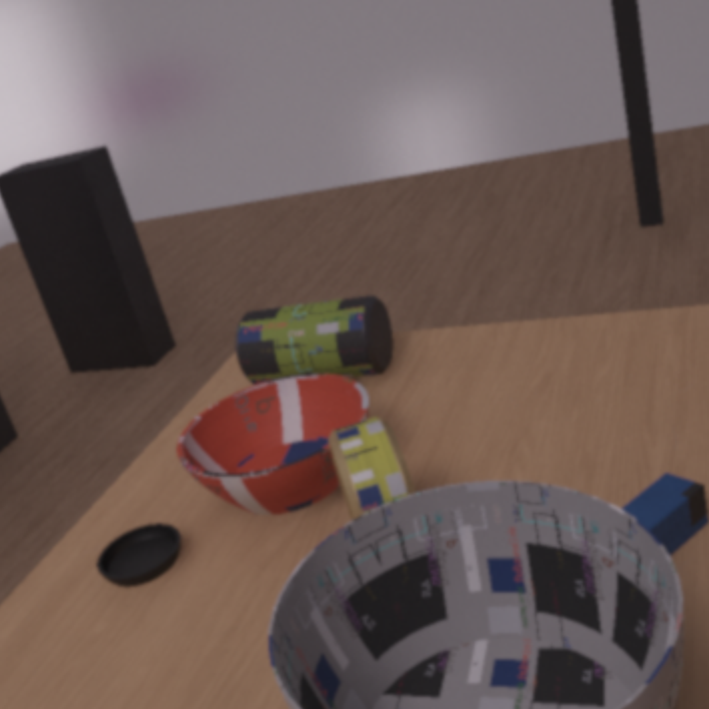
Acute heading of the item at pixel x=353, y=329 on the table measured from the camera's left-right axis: 16 degrees
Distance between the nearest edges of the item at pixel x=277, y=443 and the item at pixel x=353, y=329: 6 cm
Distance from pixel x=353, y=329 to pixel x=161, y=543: 23 cm
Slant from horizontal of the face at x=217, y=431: 65 degrees
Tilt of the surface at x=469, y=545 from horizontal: 79 degrees
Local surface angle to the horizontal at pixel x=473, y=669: 0 degrees
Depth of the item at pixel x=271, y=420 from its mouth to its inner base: 4 cm
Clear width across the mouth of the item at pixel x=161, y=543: 5 cm
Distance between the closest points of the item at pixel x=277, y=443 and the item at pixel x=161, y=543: 3 cm
